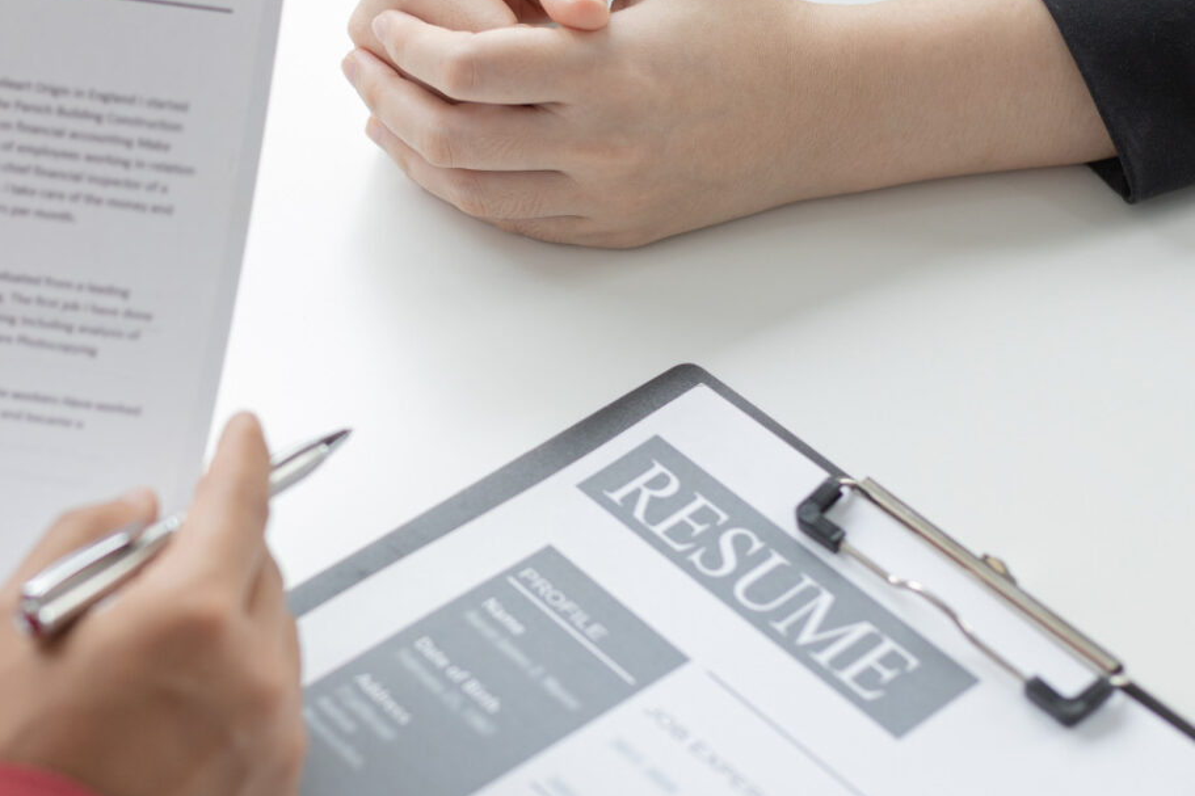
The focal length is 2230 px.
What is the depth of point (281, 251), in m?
0.776
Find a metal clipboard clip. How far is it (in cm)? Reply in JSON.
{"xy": [985, 576], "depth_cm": 67.1}
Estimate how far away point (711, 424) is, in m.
0.725
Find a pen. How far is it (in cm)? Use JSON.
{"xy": [134, 551], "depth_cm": 57.9}
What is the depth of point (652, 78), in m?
0.780
